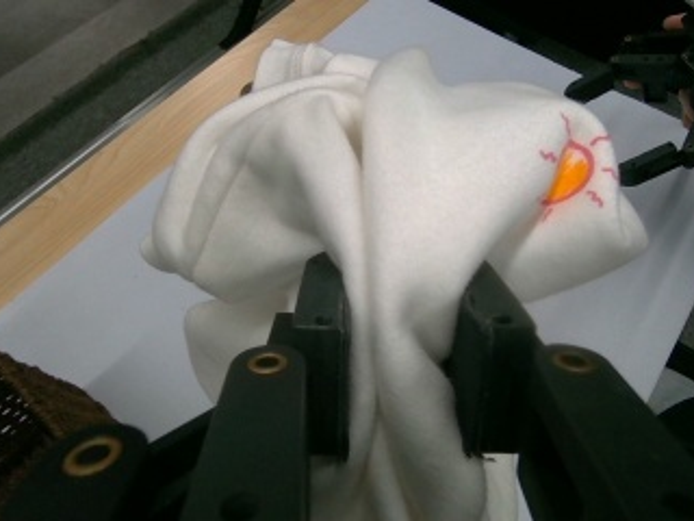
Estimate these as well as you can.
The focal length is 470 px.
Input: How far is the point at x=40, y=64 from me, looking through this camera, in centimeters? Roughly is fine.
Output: 139 centimeters.
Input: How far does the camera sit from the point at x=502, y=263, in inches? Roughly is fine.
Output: 4 inches.
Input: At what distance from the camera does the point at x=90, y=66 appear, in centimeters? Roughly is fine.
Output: 138 centimeters.
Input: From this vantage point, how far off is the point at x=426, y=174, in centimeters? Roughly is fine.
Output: 9 centimeters.
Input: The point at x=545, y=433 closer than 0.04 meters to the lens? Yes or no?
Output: No.
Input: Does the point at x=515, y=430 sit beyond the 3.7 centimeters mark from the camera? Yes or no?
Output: Yes.
